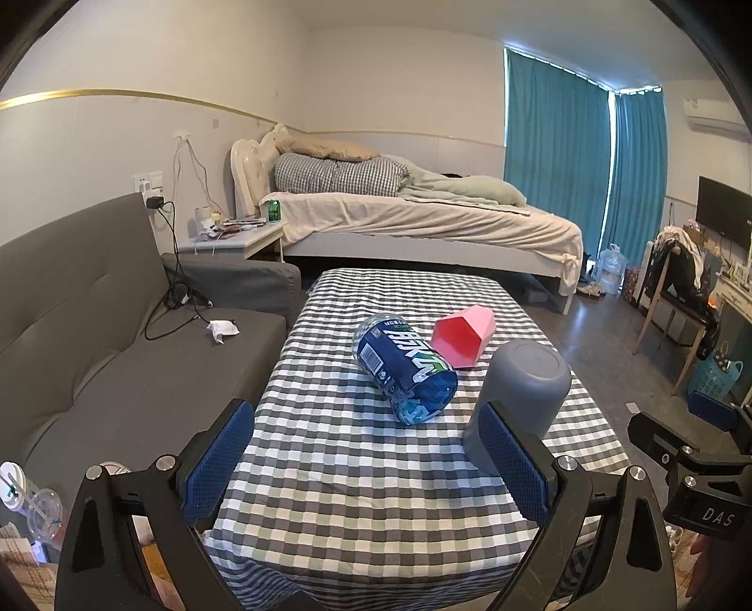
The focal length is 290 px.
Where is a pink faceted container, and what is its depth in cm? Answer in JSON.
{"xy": [460, 338], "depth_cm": 31.8}
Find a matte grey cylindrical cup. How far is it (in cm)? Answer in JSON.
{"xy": [528, 376], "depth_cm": 16.7}
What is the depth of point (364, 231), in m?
1.49
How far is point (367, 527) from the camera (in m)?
0.17
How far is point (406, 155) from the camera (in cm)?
249.3
